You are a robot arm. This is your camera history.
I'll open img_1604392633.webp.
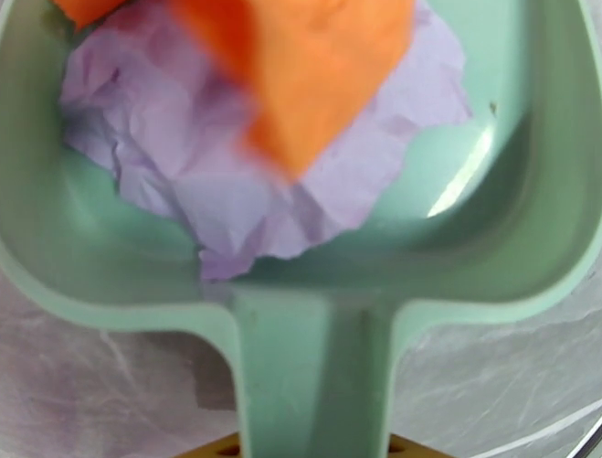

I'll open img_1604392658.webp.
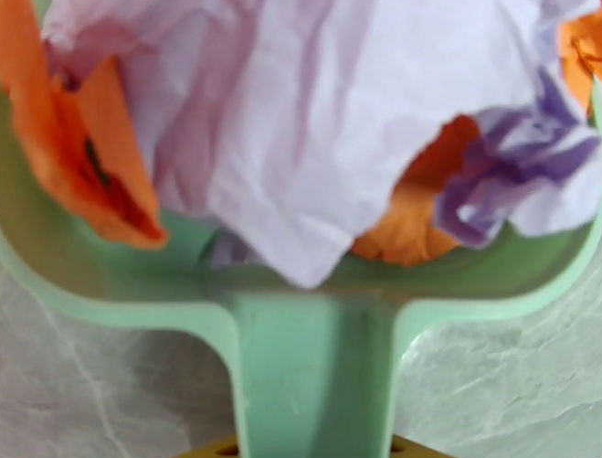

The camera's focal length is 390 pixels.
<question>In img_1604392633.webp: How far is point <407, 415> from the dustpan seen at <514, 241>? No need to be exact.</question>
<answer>60 millimetres</answer>
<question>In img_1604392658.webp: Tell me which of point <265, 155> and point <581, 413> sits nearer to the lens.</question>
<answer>It looks like point <265, 155> is nearer.</answer>
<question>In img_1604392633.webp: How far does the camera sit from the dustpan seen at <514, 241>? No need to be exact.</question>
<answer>83 millimetres from the camera.</answer>
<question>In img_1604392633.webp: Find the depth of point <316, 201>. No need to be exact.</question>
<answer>I'd estimate 72 millimetres.</answer>
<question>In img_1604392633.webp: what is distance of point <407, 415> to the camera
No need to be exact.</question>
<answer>It's about 102 millimetres away.</answer>
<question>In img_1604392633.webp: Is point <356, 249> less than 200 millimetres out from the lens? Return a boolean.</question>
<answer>True</answer>
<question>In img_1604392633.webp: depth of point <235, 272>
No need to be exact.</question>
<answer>Roughly 81 millimetres from the viewpoint.</answer>
